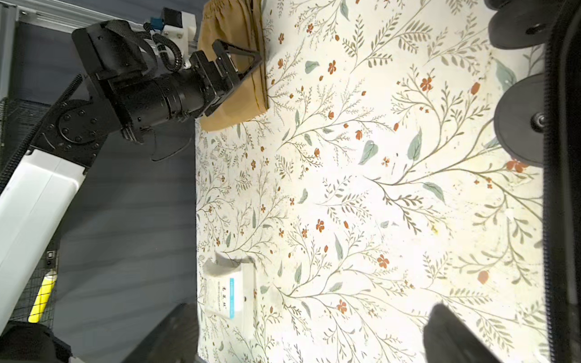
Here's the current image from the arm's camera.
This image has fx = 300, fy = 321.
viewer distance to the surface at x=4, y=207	12.7 inches.
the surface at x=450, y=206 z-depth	10.7 inches.
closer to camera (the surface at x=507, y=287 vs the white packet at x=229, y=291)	The surface at x=507, y=287.
